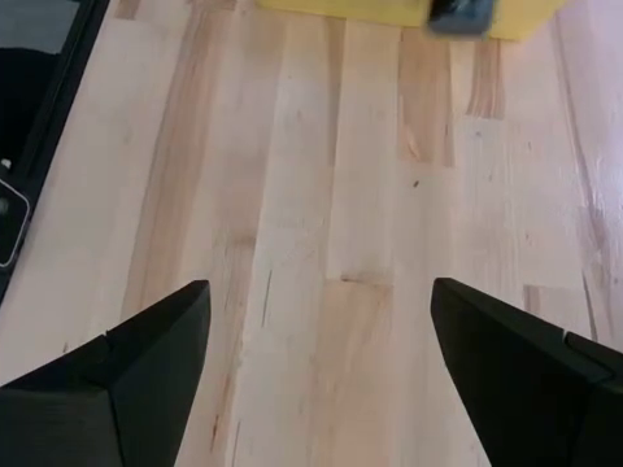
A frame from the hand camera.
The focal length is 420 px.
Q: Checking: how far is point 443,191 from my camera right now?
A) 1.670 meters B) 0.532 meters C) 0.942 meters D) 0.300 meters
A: D
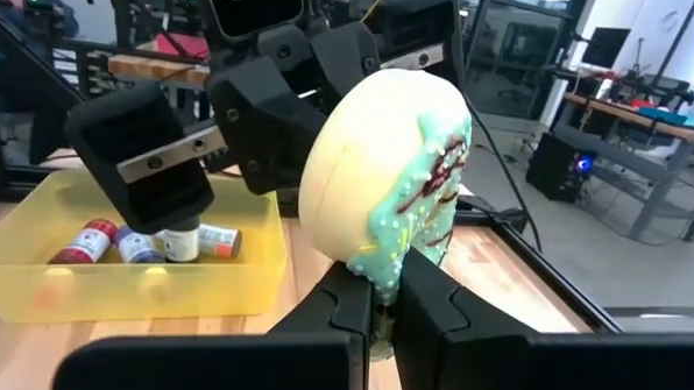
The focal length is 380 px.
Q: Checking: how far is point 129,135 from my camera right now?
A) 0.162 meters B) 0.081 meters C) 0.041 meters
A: A
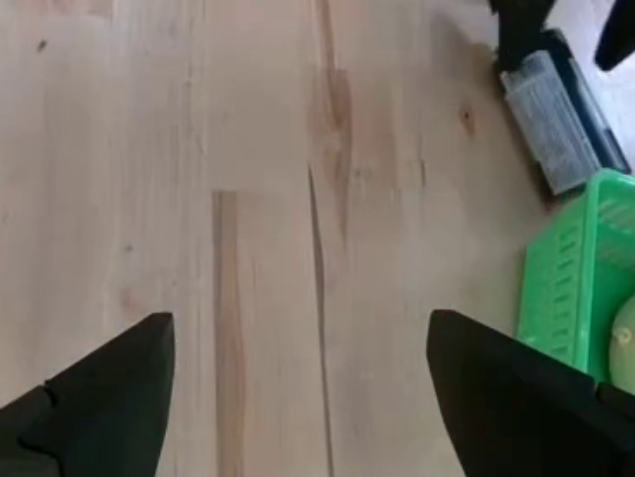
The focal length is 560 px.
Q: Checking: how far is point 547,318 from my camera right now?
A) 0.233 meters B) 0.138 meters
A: A
